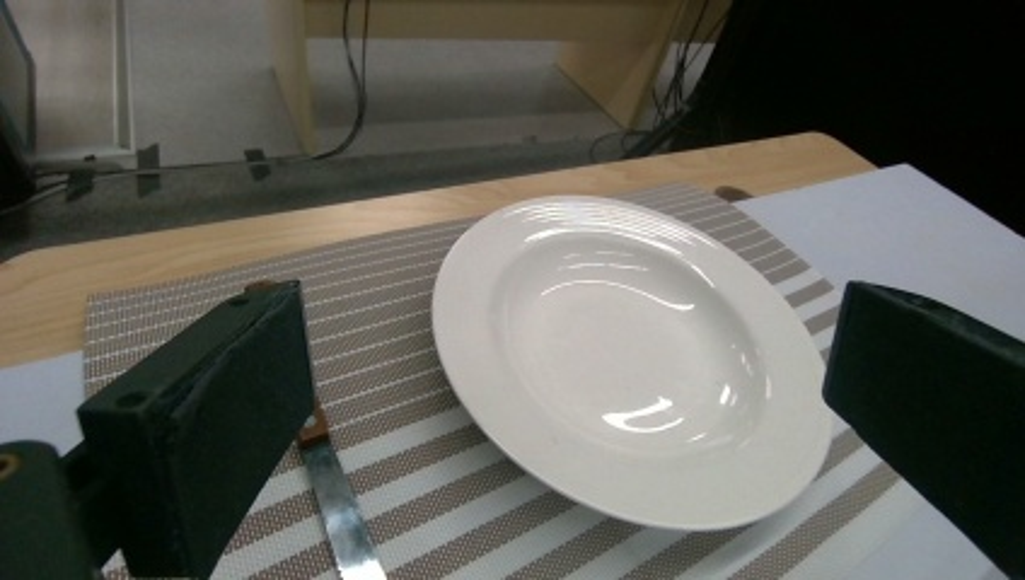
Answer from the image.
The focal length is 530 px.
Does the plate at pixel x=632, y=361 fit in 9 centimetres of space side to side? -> nope
